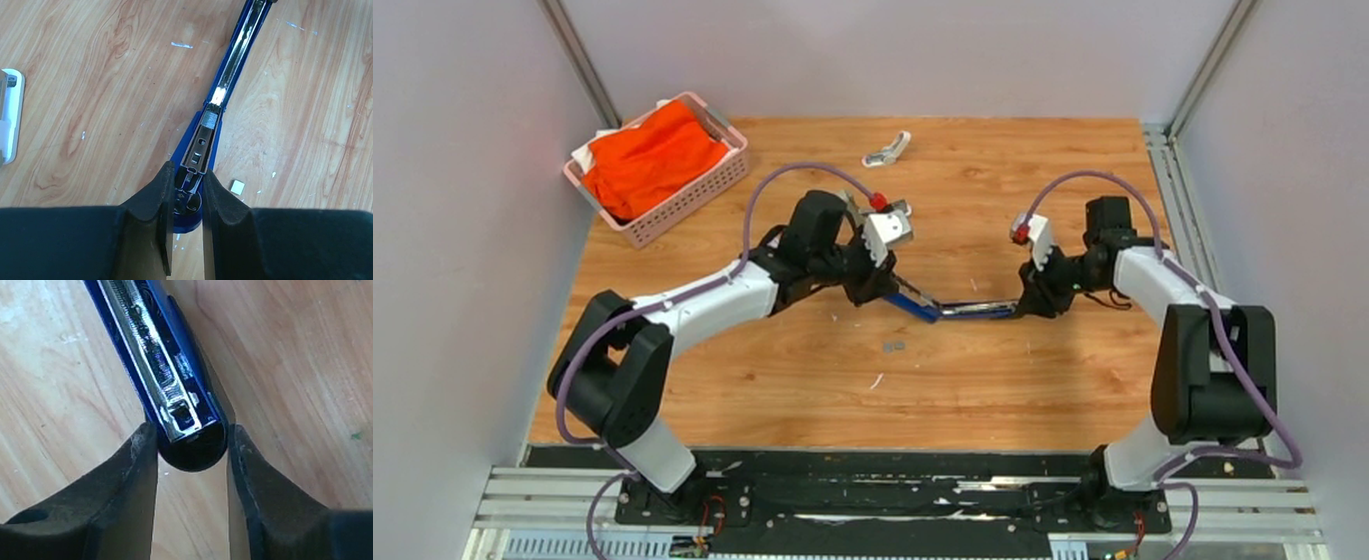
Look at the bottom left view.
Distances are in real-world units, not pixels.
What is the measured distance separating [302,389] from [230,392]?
3.1 centimetres

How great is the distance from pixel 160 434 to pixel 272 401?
0.059m

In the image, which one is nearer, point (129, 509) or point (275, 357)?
point (129, 509)

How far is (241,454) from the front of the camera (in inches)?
4.45

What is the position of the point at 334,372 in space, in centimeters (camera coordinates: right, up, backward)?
(6.3, 2.0, -18.2)

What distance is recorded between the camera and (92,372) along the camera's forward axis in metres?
0.200

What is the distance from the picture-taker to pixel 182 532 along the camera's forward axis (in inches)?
8.19

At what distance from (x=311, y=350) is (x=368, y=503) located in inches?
2.81

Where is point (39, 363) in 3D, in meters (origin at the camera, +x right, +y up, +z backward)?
(-0.068, 0.026, -0.204)

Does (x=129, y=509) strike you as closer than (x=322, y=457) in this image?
Yes

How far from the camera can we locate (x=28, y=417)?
210 mm

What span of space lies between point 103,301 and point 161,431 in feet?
0.170

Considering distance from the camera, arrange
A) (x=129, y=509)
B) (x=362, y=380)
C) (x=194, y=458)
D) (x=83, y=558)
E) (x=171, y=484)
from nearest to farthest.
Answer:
(x=83, y=558) < (x=129, y=509) < (x=194, y=458) < (x=362, y=380) < (x=171, y=484)

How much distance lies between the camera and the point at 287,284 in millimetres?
178

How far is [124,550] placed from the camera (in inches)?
3.37

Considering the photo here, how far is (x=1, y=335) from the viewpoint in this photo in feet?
0.671

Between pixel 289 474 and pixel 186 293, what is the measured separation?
0.302 feet

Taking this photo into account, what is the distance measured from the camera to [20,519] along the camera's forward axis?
7.5 centimetres

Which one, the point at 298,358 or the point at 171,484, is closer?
the point at 298,358

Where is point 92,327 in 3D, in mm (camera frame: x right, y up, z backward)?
(-42, 42, -196)

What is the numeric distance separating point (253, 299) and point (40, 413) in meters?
0.111

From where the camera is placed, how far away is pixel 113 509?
0.263 feet

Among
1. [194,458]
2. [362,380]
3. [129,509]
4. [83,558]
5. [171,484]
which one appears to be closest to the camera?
[83,558]
